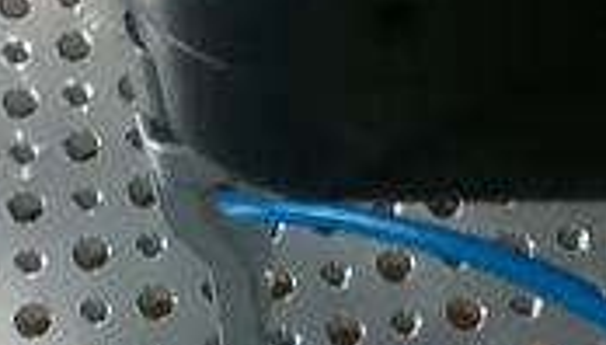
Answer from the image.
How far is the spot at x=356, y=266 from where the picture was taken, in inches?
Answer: 9.7
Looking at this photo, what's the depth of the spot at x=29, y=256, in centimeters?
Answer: 25.7
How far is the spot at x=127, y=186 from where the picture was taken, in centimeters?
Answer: 26.0
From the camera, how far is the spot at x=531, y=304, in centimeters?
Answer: 24.2
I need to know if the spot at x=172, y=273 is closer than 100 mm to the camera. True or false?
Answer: false
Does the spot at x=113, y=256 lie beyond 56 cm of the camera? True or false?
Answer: false
